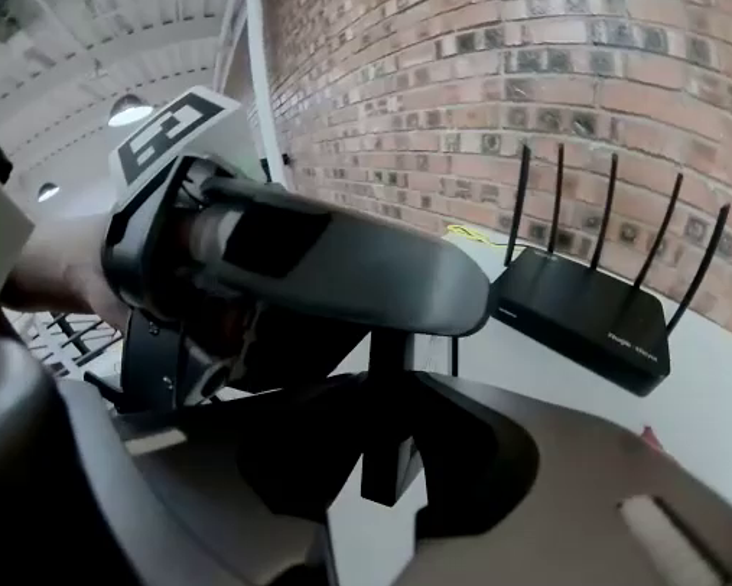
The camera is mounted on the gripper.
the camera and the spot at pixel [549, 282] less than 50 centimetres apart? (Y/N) Y.
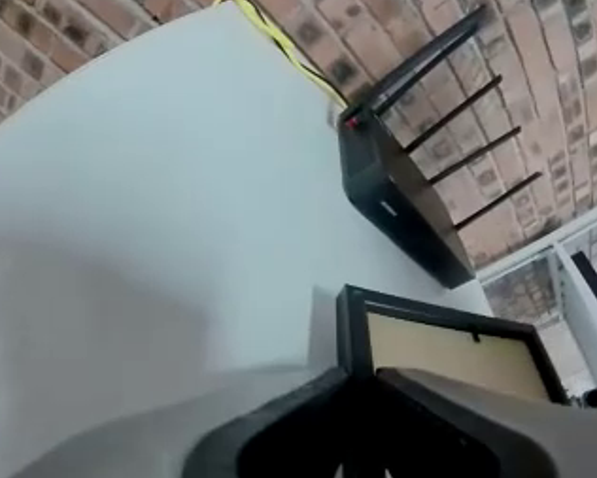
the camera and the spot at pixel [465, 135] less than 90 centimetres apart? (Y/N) Y.
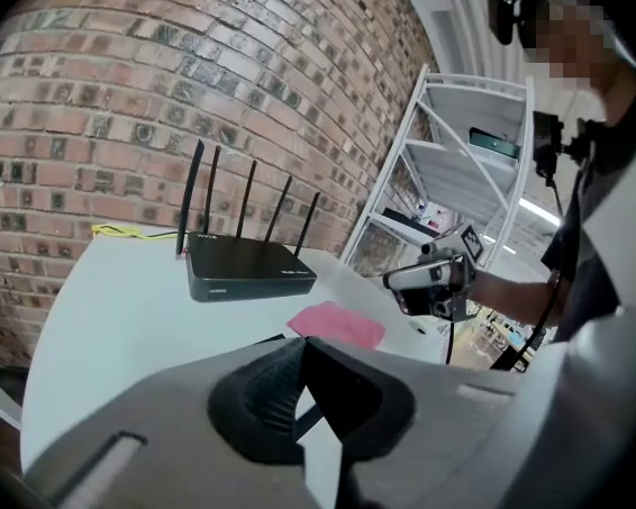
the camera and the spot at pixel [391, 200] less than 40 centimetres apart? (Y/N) N.
